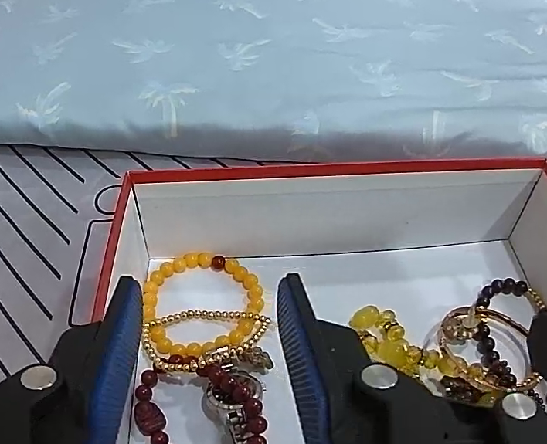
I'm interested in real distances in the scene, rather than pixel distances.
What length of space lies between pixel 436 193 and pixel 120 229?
0.159m

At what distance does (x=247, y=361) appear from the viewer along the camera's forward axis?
0.204 m

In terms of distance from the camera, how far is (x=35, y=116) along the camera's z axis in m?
0.287

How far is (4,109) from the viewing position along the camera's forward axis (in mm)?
288

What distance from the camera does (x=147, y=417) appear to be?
190 mm

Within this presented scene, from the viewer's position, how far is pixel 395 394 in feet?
0.250

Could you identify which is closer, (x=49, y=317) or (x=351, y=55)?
(x=49, y=317)

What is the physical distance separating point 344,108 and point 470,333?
0.537ft

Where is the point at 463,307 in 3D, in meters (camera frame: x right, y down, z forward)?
(0.102, 0.048, 0.239)

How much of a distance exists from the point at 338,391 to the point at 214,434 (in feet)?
0.443

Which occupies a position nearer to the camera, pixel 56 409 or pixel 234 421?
pixel 56 409

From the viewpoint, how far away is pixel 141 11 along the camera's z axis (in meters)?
0.395

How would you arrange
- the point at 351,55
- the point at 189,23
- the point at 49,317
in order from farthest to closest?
1. the point at 189,23
2. the point at 351,55
3. the point at 49,317

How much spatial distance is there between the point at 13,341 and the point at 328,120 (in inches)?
8.83

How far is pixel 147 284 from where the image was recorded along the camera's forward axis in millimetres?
237

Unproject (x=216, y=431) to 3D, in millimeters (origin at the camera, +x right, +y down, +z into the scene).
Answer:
(-22, 93, 195)

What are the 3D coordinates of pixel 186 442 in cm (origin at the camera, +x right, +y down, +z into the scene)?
(-3.5, 9.7, 18.9)

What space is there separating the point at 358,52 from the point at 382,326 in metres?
0.228

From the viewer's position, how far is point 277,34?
0.373 meters

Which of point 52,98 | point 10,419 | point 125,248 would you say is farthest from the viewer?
point 52,98

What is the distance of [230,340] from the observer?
223mm

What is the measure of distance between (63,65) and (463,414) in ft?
1.159

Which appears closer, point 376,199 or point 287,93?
point 376,199
